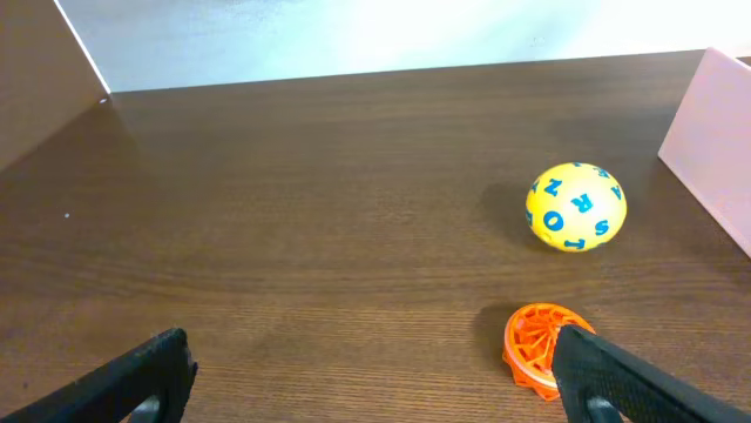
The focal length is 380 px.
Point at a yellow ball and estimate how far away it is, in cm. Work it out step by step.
Position in the image: (575, 197)
Opposite edges: (576, 162), (576, 250)
Span in pixels = 250 - 162 = 88 px
Actual span ≈ 6.2 cm
Depth = focal length × actual span / span in pixels = 380 × 6.2 / 88 = 26.8 cm
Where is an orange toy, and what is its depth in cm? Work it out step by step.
Position in the image: (538, 319)
Opposite edges: (519, 384), (561, 307)
Span in pixels = √((561 - 519)² + (384 - 307)²) = 88 px
Actual span ≈ 5.3 cm
Depth = focal length × actual span / span in pixels = 380 × 5.3 / 88 = 22.9 cm
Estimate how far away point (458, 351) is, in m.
0.242
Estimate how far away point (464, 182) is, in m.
0.369
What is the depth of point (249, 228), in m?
0.353
